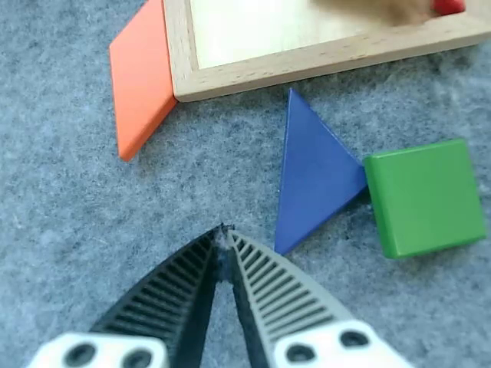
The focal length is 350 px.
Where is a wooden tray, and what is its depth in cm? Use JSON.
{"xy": [306, 68], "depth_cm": 13.3}
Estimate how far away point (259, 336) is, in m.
0.079
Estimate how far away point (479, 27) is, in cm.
12.5
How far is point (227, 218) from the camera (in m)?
0.140
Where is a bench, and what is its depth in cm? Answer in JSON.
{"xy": [69, 222], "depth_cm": 15.3}
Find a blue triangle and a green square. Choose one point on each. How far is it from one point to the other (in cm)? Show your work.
Blue triangle: pixel (315, 180), depth ≈ 12.5 cm
Green square: pixel (426, 195), depth ≈ 11.3 cm
Offset in the image plane ≈ 3.3 cm
Depth offset = 12.5 − 11.3 = 1.2 cm
Straight-line distance = √(offset in the image plane² + depth offset²) = √(3.3² + 1.2²) = 3.5 cm
